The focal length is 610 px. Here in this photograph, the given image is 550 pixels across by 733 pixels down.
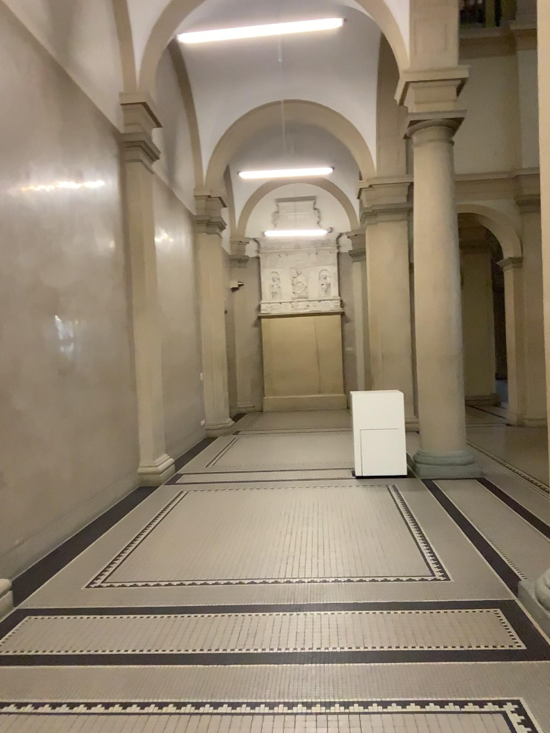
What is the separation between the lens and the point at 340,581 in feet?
12.9

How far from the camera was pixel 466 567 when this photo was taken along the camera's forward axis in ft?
13.3

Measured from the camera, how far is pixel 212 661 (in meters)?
2.99

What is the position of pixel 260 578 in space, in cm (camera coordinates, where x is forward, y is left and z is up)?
(405, 10, -142)

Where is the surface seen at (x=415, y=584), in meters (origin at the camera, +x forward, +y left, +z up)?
(3.81, -0.87, -1.37)

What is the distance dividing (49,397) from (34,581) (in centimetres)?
143

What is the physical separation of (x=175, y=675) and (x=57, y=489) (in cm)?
243

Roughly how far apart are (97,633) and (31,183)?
132 inches

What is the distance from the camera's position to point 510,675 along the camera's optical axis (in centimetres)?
275

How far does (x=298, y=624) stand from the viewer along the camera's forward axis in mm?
3346

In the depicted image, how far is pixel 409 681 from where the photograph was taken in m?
2.73

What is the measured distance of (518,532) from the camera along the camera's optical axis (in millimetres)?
4621

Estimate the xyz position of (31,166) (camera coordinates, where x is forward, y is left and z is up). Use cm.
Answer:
(478, 191, 155)

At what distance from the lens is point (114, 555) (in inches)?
180

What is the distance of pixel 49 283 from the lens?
495 centimetres
